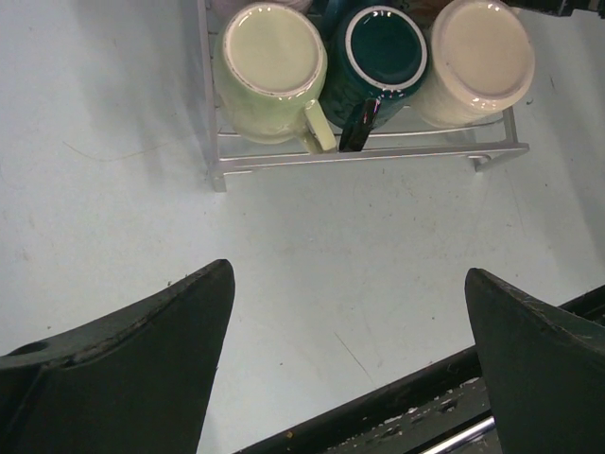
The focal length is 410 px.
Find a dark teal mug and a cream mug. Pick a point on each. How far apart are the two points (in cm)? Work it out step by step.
Dark teal mug: at (377, 46), depth ≈ 32.2 cm
Cream mug: at (269, 54), depth ≈ 29.4 cm
Gap across the image ≈ 8.2 cm
Depth gap = 32.2 - 29.4 = 2.8 cm
Straight-line distance = √(gap across the image² + depth gap²) = √(8.2² + 2.8²) = 8.7 cm
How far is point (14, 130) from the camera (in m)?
0.363
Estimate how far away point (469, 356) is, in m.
0.465
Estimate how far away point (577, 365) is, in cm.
7.5
